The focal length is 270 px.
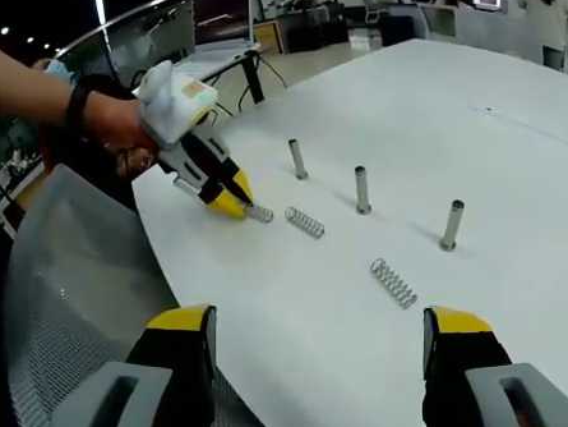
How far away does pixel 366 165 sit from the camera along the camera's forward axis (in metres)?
0.355

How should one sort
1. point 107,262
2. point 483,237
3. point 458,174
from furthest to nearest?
point 107,262, point 458,174, point 483,237

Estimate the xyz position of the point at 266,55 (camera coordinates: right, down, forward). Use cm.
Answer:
(-40.5, -296.2, 450.0)

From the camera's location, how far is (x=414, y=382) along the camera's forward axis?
16.0 centimetres

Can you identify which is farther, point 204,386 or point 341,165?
point 341,165

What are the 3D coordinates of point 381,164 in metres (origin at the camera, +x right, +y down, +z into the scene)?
(0.133, -0.067, 0.350)

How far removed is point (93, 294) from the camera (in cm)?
27.1

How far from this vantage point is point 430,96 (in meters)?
0.464

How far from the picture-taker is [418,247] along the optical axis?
245 mm

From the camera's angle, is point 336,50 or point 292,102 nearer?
point 292,102

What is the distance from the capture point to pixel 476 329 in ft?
0.241

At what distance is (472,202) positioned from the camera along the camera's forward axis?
258 mm

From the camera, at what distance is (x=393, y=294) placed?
0.718 feet

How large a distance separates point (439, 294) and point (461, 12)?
130.4cm

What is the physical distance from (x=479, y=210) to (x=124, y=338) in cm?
43.6

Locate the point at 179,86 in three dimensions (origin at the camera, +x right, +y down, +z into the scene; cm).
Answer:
(-10.6, -12.1, 23.0)

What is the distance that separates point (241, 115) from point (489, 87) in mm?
607

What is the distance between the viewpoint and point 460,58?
631mm

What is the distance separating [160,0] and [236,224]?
6.358 meters

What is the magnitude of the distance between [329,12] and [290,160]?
17.329 ft

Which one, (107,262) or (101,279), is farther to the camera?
(107,262)

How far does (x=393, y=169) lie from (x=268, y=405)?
310mm

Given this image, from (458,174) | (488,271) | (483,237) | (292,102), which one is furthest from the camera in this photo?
(292,102)
